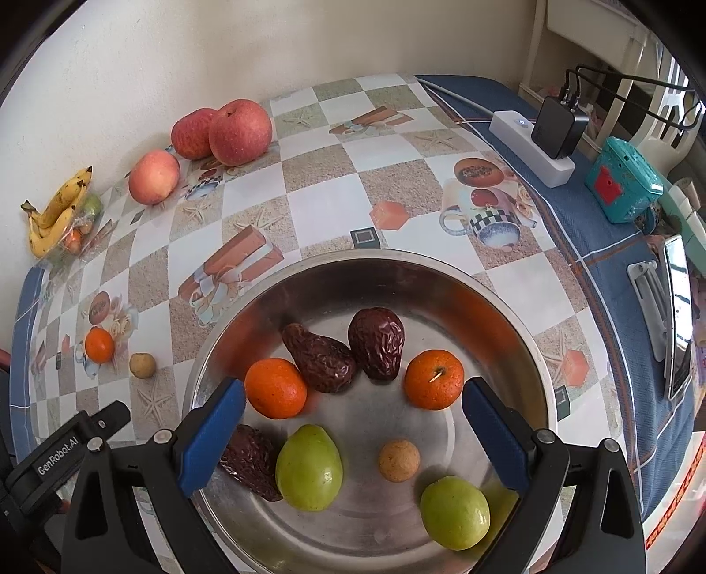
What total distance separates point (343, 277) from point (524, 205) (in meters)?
0.19

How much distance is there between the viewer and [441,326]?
7.08 inches

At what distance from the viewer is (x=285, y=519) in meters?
0.14

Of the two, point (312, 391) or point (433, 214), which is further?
point (433, 214)

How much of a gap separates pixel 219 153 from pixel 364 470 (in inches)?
13.20

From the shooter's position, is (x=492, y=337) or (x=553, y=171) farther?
(x=553, y=171)

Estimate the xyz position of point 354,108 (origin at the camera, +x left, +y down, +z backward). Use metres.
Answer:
(-0.004, -0.265, -0.299)

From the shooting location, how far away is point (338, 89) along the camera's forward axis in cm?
31.0

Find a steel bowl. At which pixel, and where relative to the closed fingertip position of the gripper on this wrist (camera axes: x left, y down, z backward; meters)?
(505,312), offset (-0.095, -0.031, -0.022)

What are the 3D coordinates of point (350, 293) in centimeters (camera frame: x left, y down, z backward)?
(0.1, -0.7, -18.8)

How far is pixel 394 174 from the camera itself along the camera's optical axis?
231 mm

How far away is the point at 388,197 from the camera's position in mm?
224

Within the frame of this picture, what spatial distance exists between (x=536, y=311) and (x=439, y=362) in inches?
4.12

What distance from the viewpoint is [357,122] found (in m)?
0.29

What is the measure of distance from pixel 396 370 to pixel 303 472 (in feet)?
0.27

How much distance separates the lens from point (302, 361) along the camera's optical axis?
0.16 metres

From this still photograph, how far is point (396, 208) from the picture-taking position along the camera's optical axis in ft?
0.72

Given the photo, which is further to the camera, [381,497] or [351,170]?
[351,170]
